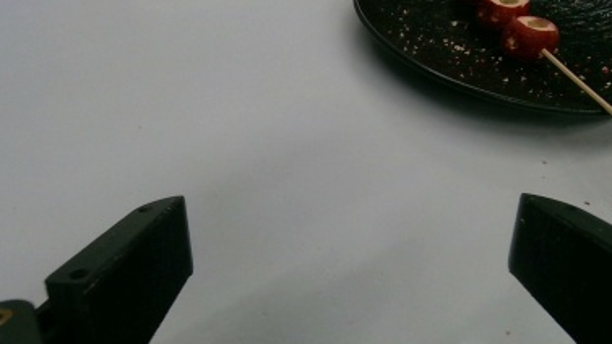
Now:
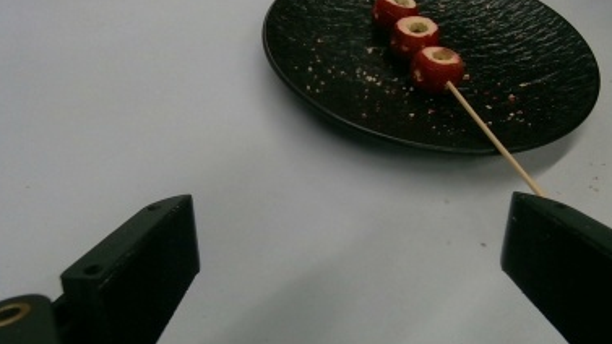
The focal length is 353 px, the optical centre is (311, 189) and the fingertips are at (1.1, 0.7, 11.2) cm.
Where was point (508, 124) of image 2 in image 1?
[607, 91]
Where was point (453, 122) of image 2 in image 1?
[549, 88]
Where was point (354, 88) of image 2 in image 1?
[445, 54]
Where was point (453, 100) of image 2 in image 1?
[547, 68]
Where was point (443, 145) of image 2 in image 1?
[546, 104]
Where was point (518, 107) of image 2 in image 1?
out of view
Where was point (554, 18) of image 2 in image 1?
out of view
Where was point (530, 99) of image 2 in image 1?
out of view
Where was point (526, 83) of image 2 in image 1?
out of view
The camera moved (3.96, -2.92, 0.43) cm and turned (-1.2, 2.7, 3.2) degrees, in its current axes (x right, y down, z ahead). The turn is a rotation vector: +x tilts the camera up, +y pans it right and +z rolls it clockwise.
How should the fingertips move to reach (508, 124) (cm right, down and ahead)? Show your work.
In image 1: (607, 91)
Lens distortion: small
With the camera's turn undone = (607, 91) rotated by (1.2, -2.7, -3.2) degrees = (576, 71)
Disparity in x = 576 − 508 = 68 px
Pixels from centre = 576 − 311 = 265 px
Depth = (focal length × move right − pixels from centre × move ahead) ÷ disparity = (353 × 3.96 − 265 × 0.43) ÷ 68 = (1397.88 − 113.95) ÷ 68 = 1283.93 ÷ 68 = 18.9 cm
Right of the camera = (x − centre x) × depth ÷ focal length = (508 − 311) × 18.9 ÷ 353 = 10.5 cm
Down from the camera = (y − centre y) × depth ÷ focal length = (124 − 189) × 18.9 ÷ 353 = -3.5 cm
Offset = (right, down, depth) − fingertips = (10.5, -3.5, 18.9) − (1.1, 0.7, 11.2) = (9.4, -4.2, 7.7) cm
Is that point where the fingertips would close? no
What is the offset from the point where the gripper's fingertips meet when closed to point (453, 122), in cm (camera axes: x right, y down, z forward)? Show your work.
In image 1: (549, 88)
Lens distortion: small
With the camera's turn undone = (549, 88) rotated by (1.2, -2.7, -3.2) degrees = (521, 71)
Disparity in x = 521 − 453 = 68 px
Pixels from centre = 521 − 311 = 210 px
Depth = (focal length × move right − pixels from centre × move ahead) ÷ disparity = (353 × 3.96 − 210 × 0.43) ÷ 68 = (1397.88 − 90.3) ÷ 68 = 1307.58 ÷ 68 = 19.2 cm
Right of the camera = (x − centre x) × depth ÷ focal length = (453 − 311) × 19.2 ÷ 353 = 7.7 cm
Down from the camera = (y − centre y) × depth ÷ focal length = (122 − 189) × 19.2 ÷ 353 = -3.6 cm
Offset = (right, down, depth) − fingertips = (7.7, -3.6, 19.2) − (1.1, 0.7, 11.2) = (6.6, -4.3, 8.0) cm
Is that point where the fingertips would close? no
